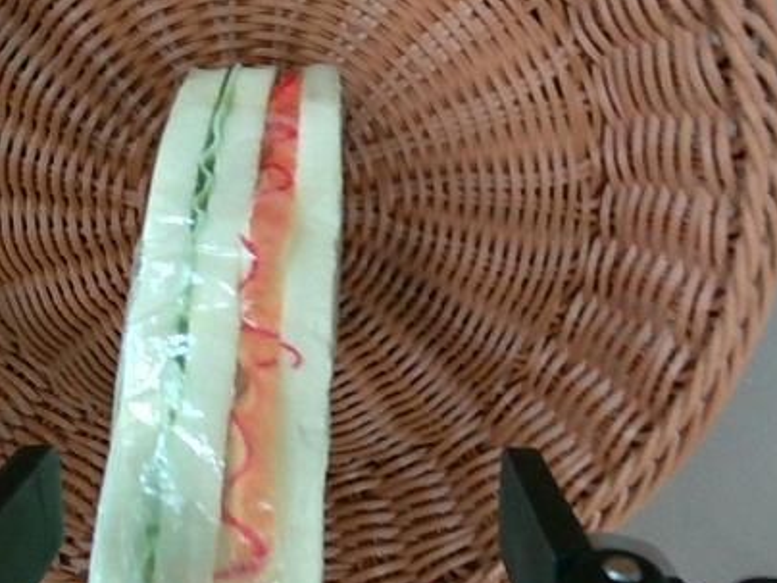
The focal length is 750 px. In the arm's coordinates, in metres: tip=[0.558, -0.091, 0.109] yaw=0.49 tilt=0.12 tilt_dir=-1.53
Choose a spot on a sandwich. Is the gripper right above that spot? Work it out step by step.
Sandwich: at (227, 383)
Going straight down, the gripper lands at: (288, 449)
Gap right in the picture ≈ -0.013 m
Gap up in the picture ≈ 0.014 m
Picture right, in the arm's axes = (cos(yaw), sin(yaw)) = (cos(0.49), sin(0.49)) = (0.882, 0.471)
Picture up, in the arm's axes = (-sin(yaw), cos(yaw)) = (-0.471, 0.882)
Move = gap right · picture right + gap up · picture up = -0.013 · (0.882, 0.471) + 0.014 · (-0.471, 0.882) = (-0.018, 0.006) m
New position = tip + move = (0.558, -0.091) + (-0.018, 0.006) = (0.540, -0.085) m
Length of the move = √((-0.018)² + 0.006²) = 0.019 m
Lined up (within 0.02 m)? 0.019 < 0.02, so yes
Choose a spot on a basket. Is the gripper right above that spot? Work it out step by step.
Basket: at (587, 133)
Going straight down, the gripper lands at: (288, 449)
Gap right in the picture ≈ 0.087 m
Gap up in the picture ≈ 0.055 m
Picture right, in the arm's axes = (cos(yaw), sin(yaw)) = (cos(0.49), sin(0.49)) = (0.882, 0.471)
Picture up, in the arm's axes = (-sin(yaw), cos(yaw)) = (-0.471, 0.882)
Move = gap right · picture right + gap up · picture up = 0.087 · (0.882, 0.471) + 0.055 · (-0.471, 0.882) = (0.051, 0.089) m
New position = tip + move = (0.558, -0.091) + (0.051, 0.089) = (0.609, -0.002) m
Length of the move = √(0.051² + 0.089²) = 0.103 m
Lined up (within 0.02 m)? 0.103 ≥ 0.02, so no
